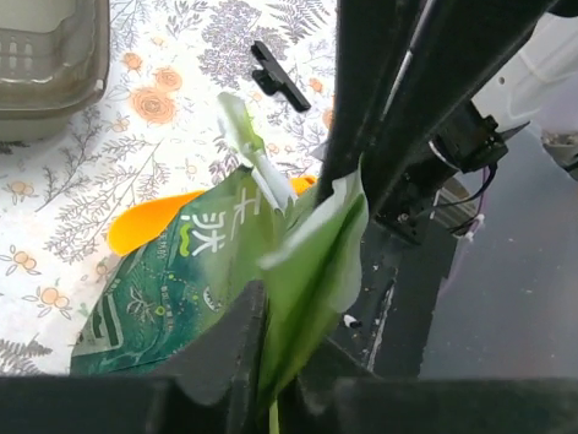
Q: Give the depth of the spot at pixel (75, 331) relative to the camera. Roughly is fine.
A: Roughly 35 centimetres.
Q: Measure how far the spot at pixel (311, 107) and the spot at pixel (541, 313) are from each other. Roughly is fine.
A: Roughly 38 centimetres.
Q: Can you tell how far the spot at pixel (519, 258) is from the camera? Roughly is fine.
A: Roughly 62 centimetres.
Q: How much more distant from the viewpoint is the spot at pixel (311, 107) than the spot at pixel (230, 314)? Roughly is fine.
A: Roughly 46 centimetres.
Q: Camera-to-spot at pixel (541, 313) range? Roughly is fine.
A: Roughly 59 centimetres.
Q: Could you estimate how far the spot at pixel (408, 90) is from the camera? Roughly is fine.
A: Roughly 9 centimetres.
